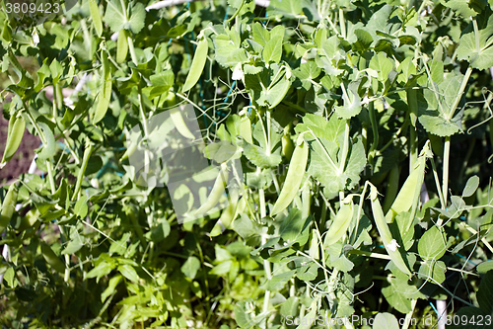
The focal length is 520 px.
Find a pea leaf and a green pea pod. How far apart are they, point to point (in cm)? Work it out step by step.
Pea leaf: at (442, 107), depth ≈ 45.8 cm
Green pea pod: at (387, 232), depth ≈ 40.8 cm
Difference across the image ≈ 12.0 cm
Depth difference = 45.8 − 40.8 = 5.0 cm
Distance = √(difference across the image² + depth difference²) = √(12.0² + 5.0²) = 13.0 cm
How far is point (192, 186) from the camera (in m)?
0.61
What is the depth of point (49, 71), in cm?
51.4
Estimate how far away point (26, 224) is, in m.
0.55
